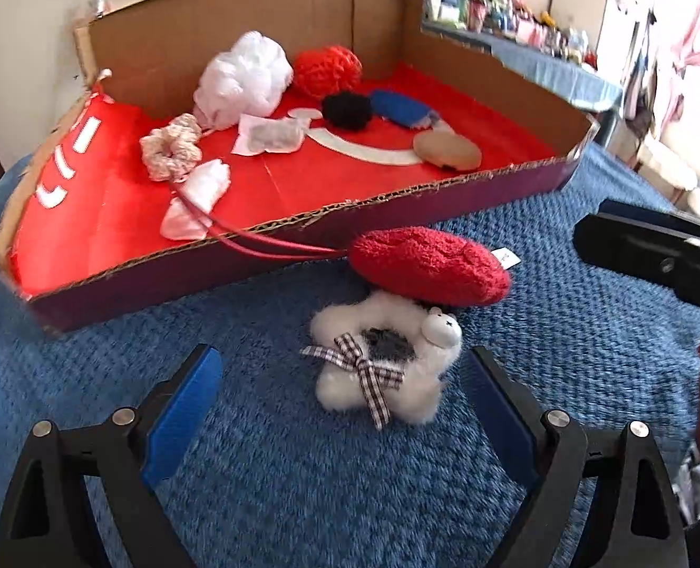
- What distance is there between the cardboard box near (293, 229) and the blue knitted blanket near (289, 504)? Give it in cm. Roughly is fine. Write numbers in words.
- Ten centimetres.
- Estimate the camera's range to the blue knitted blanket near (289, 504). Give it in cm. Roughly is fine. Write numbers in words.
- Nine centimetres.
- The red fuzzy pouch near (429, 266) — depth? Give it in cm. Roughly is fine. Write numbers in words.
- Twelve centimetres.
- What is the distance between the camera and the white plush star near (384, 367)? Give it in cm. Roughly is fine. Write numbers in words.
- Twelve centimetres.
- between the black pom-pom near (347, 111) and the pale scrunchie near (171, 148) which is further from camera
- The black pom-pom.
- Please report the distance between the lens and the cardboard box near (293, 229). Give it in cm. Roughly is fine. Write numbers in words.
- Twelve centimetres.
